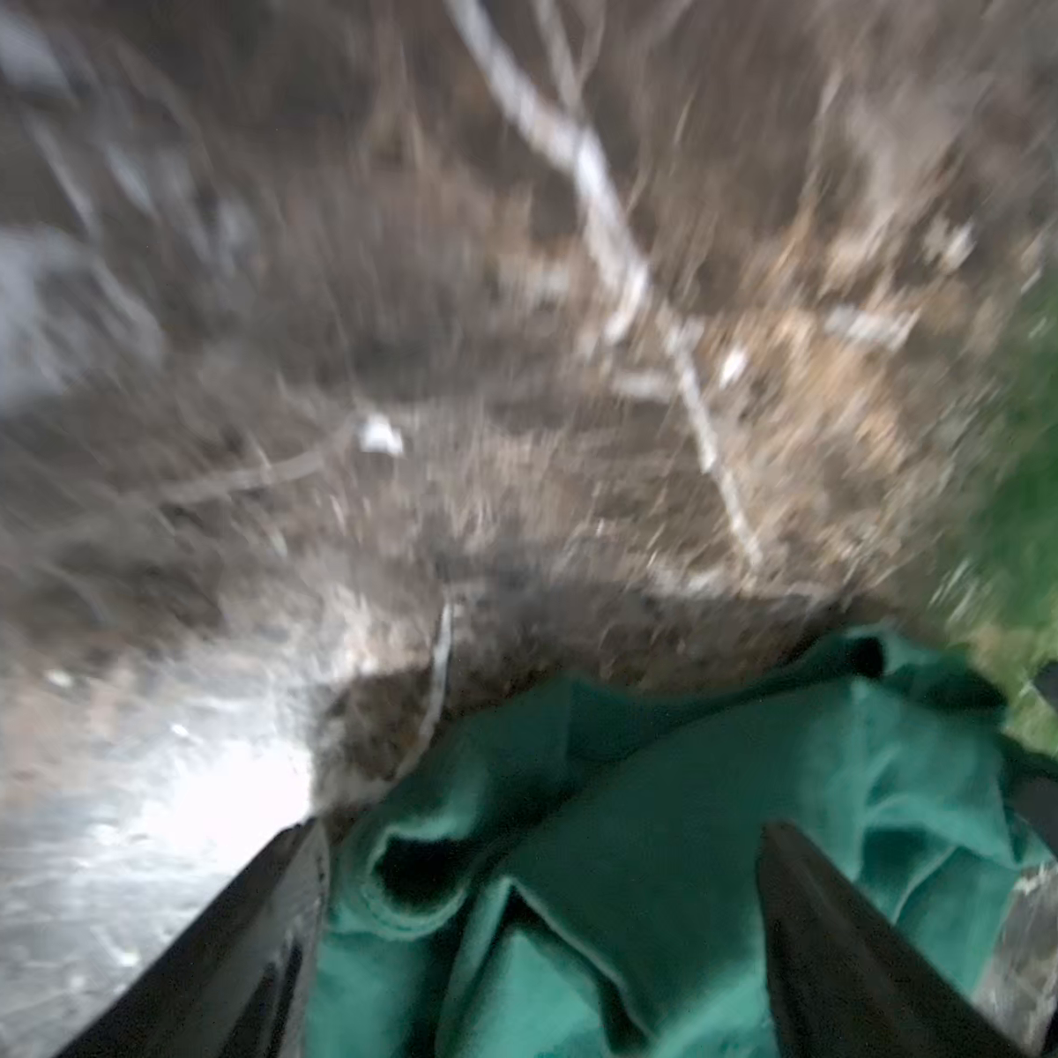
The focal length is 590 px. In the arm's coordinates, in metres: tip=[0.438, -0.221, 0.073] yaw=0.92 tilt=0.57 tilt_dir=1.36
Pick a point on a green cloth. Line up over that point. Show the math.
Green cloth: pixel (473, 945)
Spot straight below the gripper: (417, 694)
Offset right in the image: about -0.001 m
Offset up in the image: about -0.041 m
Image right, in the arm's axes = (cos(yaw), sin(yaw)) = (cos(0.92), sin(0.92)) = (0.606, 0.796)
Image up, in the arm's axes = (-sin(yaw), cos(yaw)) = (-0.796, 0.606)
Move = offset right * image right + offset up * image up = -0.001 * (0.606, 0.796) + (-0.041) * (-0.796, 0.606) = (0.032, -0.026) m
Goal = tip + move = (0.438, -0.221) + (0.032, -0.026) = (0.470, -0.247) m
Length of the move = sqrt(0.032^2 + (-0.026)^2) = 0.041 m
Lined up before moving (within 0.02 m)? 0.041 >= 0.02, so no
